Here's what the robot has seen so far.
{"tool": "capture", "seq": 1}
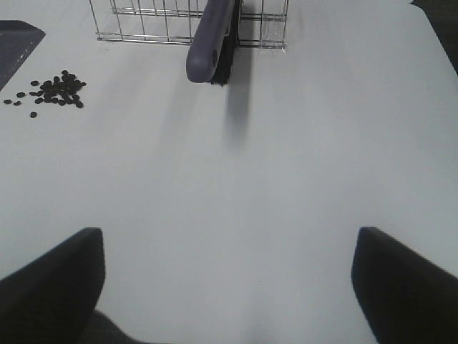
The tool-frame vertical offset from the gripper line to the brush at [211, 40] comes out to 5.5 centimeters up.
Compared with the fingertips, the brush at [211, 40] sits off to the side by 1.2 centimeters left.
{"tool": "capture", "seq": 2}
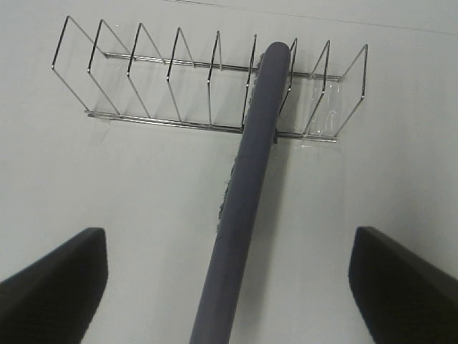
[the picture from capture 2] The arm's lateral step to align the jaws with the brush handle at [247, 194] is 1.8 centimeters right.
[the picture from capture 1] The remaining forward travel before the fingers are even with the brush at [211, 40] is 27.7 centimeters.
